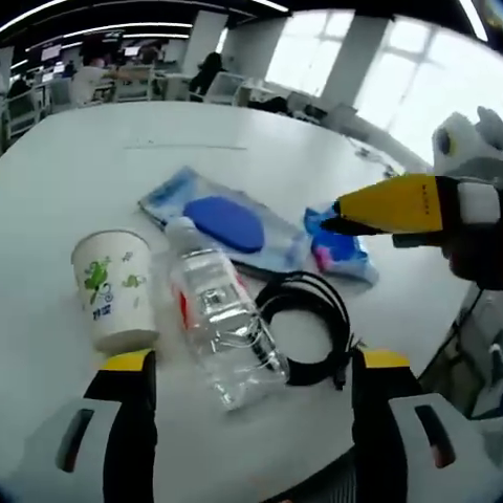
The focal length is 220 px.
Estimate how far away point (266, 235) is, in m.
0.285
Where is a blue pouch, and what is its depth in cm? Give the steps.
Position in the image: (220, 222)
Edge pixels: (188, 202), (264, 240)
Span in pixels = √((264 − 188)² + (240 − 202)²) = 85 px
Actual span ≈ 11.0 cm
Depth = focal length × actual span ÷ span in pixels = 220 × 11.0 ÷ 85 = 28.5 cm
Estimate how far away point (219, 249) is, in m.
0.186
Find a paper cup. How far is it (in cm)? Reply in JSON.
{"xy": [114, 288], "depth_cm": 12.9}
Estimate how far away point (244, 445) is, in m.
0.127
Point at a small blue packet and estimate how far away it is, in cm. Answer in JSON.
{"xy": [342, 252], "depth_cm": 28.3}
